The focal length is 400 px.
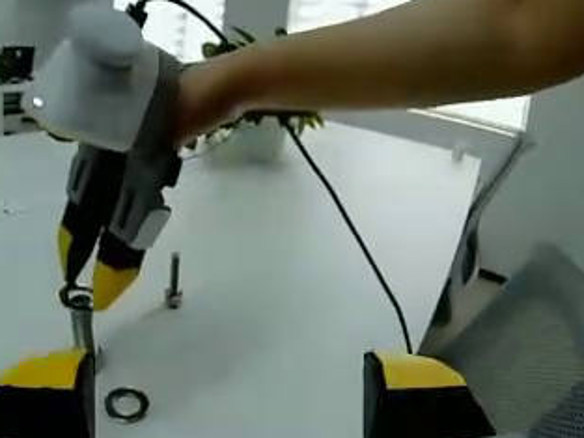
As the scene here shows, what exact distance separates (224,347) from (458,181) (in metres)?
1.125

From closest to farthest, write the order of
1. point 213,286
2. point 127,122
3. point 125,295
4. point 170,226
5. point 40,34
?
point 127,122 → point 125,295 → point 213,286 → point 170,226 → point 40,34

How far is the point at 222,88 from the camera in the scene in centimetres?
23.9

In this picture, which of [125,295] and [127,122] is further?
[125,295]

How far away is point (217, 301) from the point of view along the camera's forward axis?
0.422 meters

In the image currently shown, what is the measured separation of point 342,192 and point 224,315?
56.7 centimetres

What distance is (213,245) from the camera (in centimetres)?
55.4

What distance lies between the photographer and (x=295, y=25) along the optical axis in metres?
2.627

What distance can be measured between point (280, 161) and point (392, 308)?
2.402 feet

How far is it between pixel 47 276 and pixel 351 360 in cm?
34.2

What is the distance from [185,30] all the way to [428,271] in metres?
3.449

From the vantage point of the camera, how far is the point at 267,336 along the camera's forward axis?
38.2cm

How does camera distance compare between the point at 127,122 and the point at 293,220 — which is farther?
the point at 293,220

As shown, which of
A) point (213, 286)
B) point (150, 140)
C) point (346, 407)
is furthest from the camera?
point (213, 286)

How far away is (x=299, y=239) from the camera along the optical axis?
0.619 m

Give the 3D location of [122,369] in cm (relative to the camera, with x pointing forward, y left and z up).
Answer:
(29.3, 13.7, -13.1)

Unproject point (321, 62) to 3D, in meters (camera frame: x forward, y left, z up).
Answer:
(0.243, -0.022, 0.101)

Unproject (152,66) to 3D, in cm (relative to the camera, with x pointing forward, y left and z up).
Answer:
(19.1, 7.3, 8.2)

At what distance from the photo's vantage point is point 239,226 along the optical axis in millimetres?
632

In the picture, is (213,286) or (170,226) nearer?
(213,286)

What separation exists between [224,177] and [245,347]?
57.7 cm

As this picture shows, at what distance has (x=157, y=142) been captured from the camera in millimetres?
221

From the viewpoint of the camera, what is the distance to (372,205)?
0.844 metres
